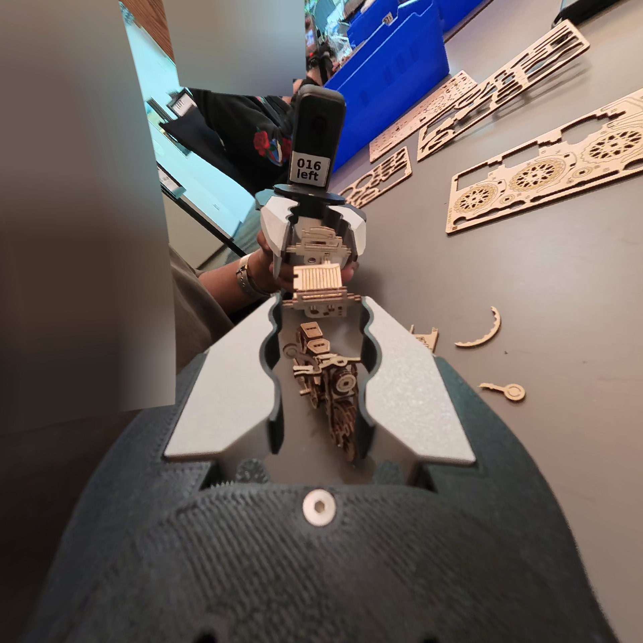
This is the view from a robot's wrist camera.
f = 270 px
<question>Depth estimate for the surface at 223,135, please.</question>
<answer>Close to 39.6 in.</answer>
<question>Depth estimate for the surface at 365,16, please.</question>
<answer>Close to 45.0 in.</answer>
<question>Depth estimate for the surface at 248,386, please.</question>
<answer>Close to 3.1 in.</answer>
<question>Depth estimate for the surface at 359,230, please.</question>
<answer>Close to 7.8 in.</answer>
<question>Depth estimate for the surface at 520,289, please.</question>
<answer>Close to 7.0 in.</answer>
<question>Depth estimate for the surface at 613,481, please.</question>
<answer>Close to 4.3 in.</answer>
